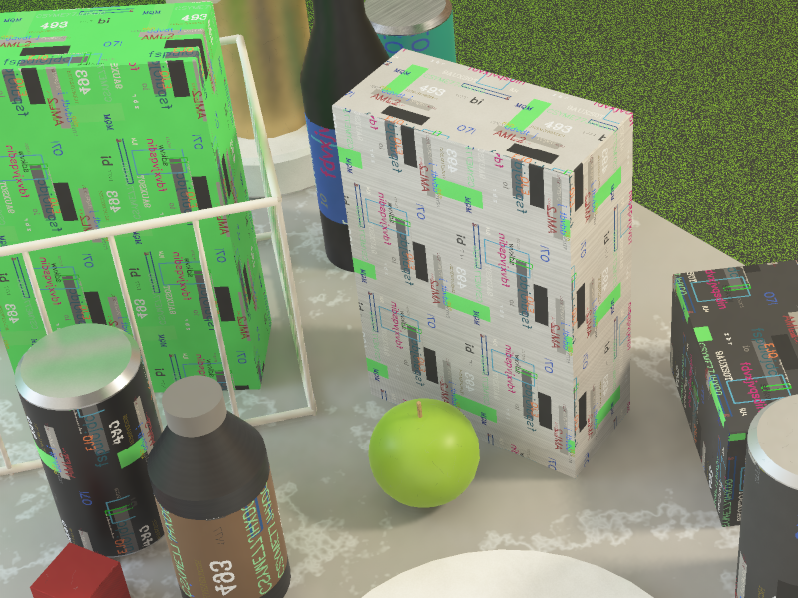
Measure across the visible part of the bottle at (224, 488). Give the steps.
Physical size: about 5.8 cm
Opposite edges: (156, 503), (271, 479)
Size in pixels = sqrt((271 - 156)^2 + (503 - 479)^2) = 117 px
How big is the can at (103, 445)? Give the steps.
Physical size: about 13.2 cm
Opposite edges: (64, 327), (138, 550)
Size in pixels = sqrt((138 - 64)^2 + (550 - 327)^2) = 235 px
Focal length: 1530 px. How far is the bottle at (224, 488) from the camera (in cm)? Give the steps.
Distance = focal length * physical size / size in pixels = 1530 * 5.8 / 117 = 75.8 cm
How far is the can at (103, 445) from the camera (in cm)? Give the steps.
Distance = focal length * physical size / size in pixels = 1530 * 13.2 / 235 = 85.9 cm
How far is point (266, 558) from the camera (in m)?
0.79
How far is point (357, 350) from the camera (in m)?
0.97
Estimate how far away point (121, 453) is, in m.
0.81
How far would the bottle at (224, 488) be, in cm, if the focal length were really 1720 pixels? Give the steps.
Distance = focal length * physical size / size in pixels = 1720 * 5.8 / 117 = 85.3 cm
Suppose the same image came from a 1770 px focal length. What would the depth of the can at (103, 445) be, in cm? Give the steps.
Distance = focal length * physical size / size in pixels = 1770 * 13.2 / 235 = 99.4 cm
